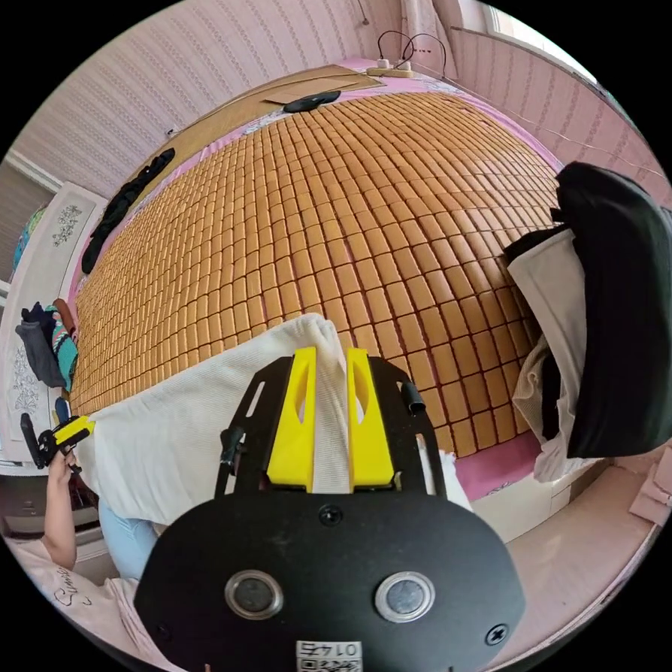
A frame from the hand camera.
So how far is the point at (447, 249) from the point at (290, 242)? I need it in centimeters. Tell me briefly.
Looks like 18.5 cm.
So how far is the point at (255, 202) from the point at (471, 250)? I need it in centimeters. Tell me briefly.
Looks like 31.5 cm.
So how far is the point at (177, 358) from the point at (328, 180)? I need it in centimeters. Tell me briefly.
Looks like 33.6 cm.
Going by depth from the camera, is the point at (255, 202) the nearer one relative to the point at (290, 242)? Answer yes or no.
No.
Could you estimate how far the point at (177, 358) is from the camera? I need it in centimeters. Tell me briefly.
The depth is 24.9 cm.
